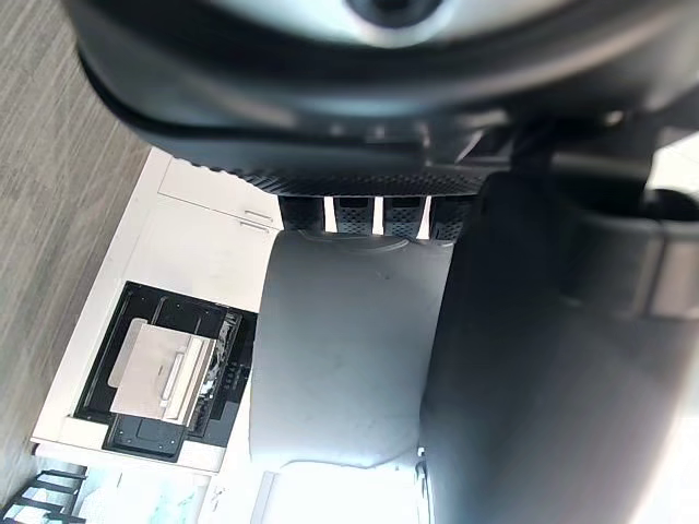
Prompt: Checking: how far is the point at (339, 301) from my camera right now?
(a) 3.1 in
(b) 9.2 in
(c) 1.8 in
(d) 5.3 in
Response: a

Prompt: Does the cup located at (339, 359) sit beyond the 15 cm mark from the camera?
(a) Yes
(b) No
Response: b

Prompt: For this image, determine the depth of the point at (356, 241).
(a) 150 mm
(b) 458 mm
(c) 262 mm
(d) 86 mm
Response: d

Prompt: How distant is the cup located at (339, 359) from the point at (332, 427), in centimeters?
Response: 1.4 cm

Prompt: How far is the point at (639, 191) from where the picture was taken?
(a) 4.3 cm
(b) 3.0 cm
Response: a

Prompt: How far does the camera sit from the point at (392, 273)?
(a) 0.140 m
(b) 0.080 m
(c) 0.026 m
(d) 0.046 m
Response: b

